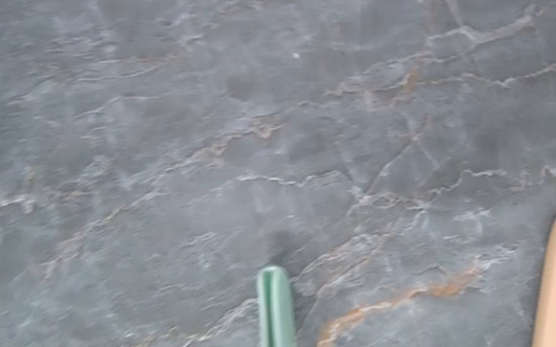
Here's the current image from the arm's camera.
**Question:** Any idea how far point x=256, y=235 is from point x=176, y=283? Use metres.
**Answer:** 0.046

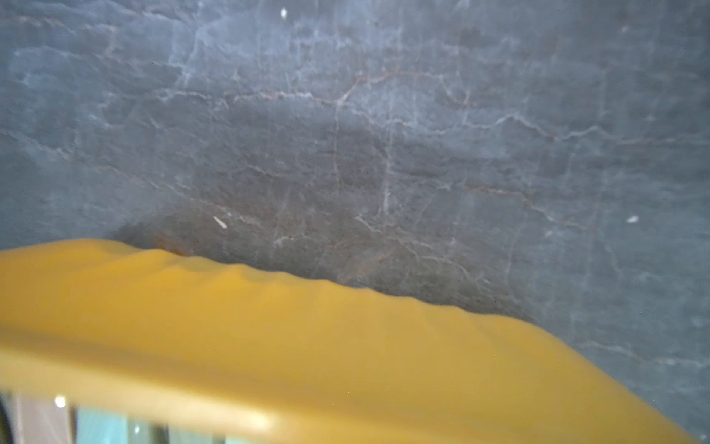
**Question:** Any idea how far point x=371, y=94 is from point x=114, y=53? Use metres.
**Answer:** 0.091

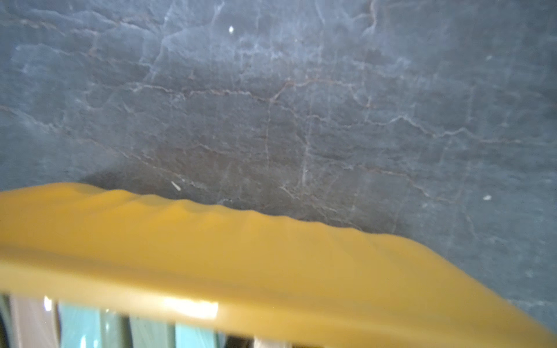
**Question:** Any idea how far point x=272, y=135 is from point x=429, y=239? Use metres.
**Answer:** 0.092

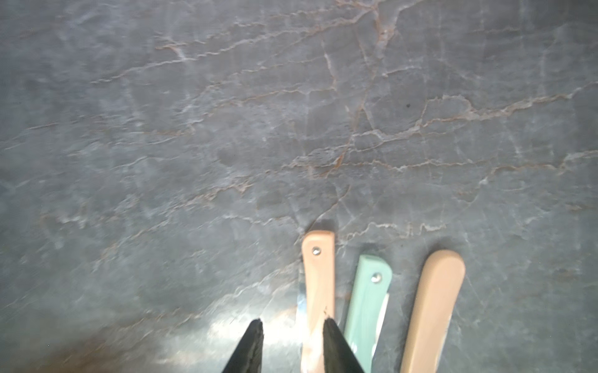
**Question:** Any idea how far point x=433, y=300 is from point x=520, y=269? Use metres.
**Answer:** 0.063

